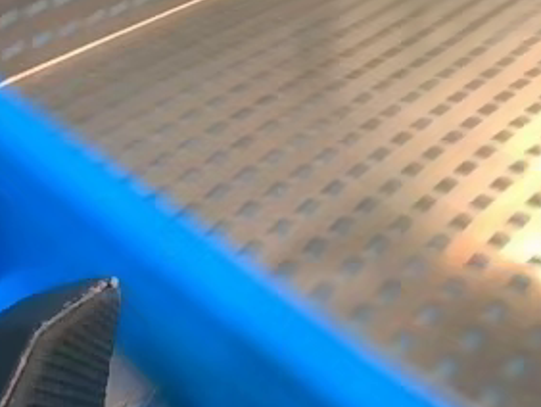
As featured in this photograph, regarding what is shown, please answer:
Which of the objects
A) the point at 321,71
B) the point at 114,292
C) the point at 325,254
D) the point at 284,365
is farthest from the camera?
the point at 321,71

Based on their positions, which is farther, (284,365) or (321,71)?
(321,71)

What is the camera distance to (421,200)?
274mm

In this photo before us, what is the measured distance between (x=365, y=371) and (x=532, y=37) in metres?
0.289

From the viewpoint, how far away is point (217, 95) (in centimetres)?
32.8

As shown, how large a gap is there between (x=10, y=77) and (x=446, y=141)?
0.625 feet

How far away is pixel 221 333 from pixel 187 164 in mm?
140

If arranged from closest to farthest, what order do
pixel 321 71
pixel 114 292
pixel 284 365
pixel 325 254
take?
pixel 114 292 < pixel 284 365 < pixel 325 254 < pixel 321 71

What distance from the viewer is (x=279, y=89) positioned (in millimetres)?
332

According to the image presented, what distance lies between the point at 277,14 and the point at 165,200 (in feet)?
0.530

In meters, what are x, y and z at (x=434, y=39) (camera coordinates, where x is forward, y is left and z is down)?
(0.373, -0.081, -0.081)

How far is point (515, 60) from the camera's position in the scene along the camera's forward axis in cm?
35.9

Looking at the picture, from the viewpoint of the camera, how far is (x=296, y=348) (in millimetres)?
144

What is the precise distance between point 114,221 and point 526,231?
6.01 inches

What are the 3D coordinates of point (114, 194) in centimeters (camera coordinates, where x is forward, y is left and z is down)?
(18.0, 3.7, -0.2)

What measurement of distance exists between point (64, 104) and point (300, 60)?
0.360 feet

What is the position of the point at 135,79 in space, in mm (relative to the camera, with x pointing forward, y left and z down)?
(336, 60, -55)

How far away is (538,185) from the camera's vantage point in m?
0.282

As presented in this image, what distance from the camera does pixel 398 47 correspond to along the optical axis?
1.203 ft

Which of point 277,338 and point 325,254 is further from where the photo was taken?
point 325,254

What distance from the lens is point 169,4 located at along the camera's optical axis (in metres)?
0.388

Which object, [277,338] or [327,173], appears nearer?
[277,338]

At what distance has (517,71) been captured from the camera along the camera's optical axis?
0.350 meters
